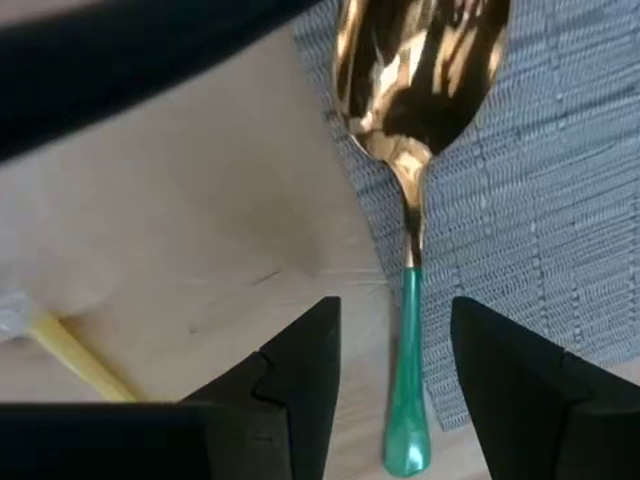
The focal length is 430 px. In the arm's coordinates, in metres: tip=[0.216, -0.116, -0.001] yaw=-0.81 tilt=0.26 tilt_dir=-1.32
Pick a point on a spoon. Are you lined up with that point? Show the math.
Spoon: pixel (411, 200)
Where the gripper would land: (379, 278)
Gap right in the image ≈ 0.008 m
Gap up in the image ≈ 0.026 m
Image right, in the arm's axes = (cos(yaw), sin(yaw)) = (cos(-0.81), sin(-0.81)) = (0.689, -0.724)
Image up, in the arm's axes = (-sin(yaw), cos(yaw)) = (0.724, 0.689)
Move = gap right × image right + gap up × image up = 0.008 × (0.689, -0.724) + 0.026 × (0.724, 0.689) = (0.024, 0.012) m
New position = tip + move = (0.216, -0.116) + (0.024, 0.012) = (0.240, -0.104) m
Length of the move = √(0.024² + 0.012²) = 0.027 m
Lined up (within 0.02 m)? 0.027 ≥ 0.02, so no
